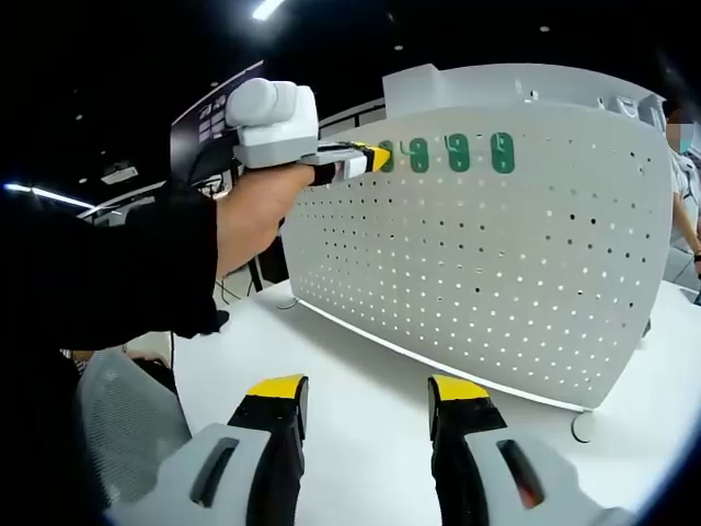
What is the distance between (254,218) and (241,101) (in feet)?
0.32

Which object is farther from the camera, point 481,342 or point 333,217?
point 333,217

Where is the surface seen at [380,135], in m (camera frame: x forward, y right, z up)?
(0.279, 0.022, 0.182)

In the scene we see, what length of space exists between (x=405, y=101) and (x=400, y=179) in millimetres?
2914

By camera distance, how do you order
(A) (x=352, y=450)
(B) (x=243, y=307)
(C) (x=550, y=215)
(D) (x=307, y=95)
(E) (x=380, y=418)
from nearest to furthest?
1. (D) (x=307, y=95)
2. (C) (x=550, y=215)
3. (A) (x=352, y=450)
4. (E) (x=380, y=418)
5. (B) (x=243, y=307)

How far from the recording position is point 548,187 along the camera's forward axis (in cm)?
16.6

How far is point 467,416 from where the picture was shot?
0.205 feet

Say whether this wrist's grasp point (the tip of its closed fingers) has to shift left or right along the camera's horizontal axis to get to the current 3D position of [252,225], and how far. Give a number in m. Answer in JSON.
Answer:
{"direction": "left", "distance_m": 0.105}

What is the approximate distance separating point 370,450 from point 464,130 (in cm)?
38.6

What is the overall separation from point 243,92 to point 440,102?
9.595ft

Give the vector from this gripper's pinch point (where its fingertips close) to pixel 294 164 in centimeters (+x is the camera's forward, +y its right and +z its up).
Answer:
(5.4, -7.3, 14.6)

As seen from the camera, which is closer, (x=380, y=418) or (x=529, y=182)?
(x=529, y=182)

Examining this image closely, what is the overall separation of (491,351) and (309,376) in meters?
0.29

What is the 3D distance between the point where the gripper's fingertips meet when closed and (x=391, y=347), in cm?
29.2

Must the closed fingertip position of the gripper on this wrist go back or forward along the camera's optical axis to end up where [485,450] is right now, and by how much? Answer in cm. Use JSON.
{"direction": "back", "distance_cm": 8.6}

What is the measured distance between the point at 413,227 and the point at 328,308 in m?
0.30

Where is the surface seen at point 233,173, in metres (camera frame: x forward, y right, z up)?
(0.768, -0.524, 0.382)

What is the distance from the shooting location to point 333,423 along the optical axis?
0.855 feet

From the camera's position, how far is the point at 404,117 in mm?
246

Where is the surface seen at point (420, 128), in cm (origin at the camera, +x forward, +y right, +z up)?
(23.9, 6.8, 17.0)

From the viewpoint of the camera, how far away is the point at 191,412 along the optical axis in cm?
24.5

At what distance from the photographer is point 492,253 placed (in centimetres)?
23.4

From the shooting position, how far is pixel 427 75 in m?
2.03

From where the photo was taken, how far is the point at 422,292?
0.32m

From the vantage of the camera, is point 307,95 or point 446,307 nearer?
point 307,95

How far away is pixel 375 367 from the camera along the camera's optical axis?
0.36 m

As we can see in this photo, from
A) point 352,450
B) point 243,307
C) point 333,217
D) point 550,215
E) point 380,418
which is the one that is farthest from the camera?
point 243,307
